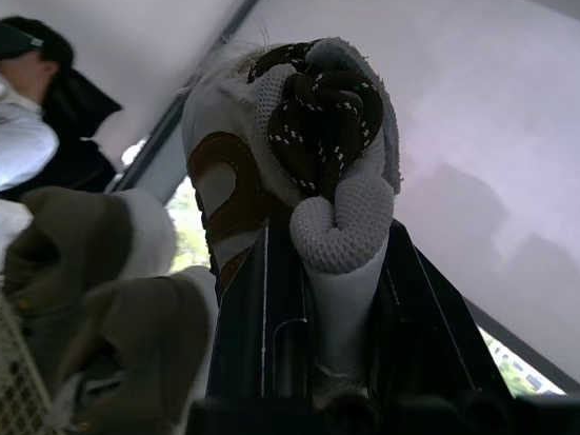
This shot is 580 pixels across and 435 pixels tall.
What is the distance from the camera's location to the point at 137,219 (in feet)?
1.121

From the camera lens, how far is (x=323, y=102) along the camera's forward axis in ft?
0.259

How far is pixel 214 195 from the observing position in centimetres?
10.9

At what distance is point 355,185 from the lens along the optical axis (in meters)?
0.067

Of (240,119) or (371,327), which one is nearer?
(371,327)

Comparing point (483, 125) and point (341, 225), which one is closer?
point (341, 225)

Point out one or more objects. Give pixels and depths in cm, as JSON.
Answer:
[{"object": "small grey shoe", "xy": [299, 139], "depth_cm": 8.1}]

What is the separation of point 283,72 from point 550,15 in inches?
40.21

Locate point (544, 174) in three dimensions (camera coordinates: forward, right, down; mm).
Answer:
(839, 523, -89)

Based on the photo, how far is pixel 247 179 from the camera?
3.95 inches

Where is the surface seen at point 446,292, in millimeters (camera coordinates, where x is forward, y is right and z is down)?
(67, 25, 12)

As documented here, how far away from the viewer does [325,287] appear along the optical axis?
0.066 meters

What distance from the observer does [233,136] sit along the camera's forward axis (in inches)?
4.17

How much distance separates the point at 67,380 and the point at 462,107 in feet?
2.931

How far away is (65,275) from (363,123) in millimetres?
295

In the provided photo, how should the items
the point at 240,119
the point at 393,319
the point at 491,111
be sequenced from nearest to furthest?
the point at 393,319
the point at 240,119
the point at 491,111

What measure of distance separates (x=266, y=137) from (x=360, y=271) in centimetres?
4.0

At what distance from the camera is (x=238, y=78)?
4.37 inches
